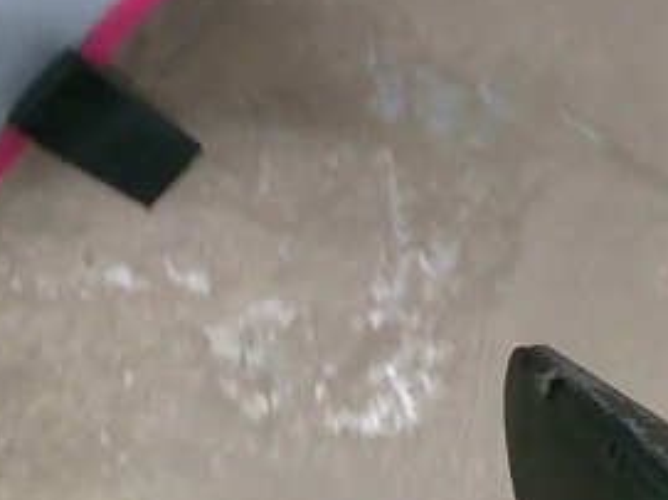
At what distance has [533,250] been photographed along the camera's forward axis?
0.20 m

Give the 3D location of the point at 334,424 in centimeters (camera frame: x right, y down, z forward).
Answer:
(-0.1, 3.4, 20.7)

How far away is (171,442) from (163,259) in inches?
1.45

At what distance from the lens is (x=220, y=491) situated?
0.21m

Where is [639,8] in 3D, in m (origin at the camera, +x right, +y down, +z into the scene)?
(0.055, -0.044, 0.192)

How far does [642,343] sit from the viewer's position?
0.22 meters

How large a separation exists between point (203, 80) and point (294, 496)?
8.5 centimetres

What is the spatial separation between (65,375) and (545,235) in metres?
0.09

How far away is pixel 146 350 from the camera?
0.636 ft

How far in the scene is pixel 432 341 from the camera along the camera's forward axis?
20.6cm

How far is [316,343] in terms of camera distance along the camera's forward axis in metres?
0.20

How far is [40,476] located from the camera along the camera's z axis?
0.20m

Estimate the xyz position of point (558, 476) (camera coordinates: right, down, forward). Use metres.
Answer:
(0.026, 0.026, 0.125)

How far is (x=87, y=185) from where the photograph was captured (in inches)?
7.13

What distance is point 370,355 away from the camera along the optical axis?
20.4cm
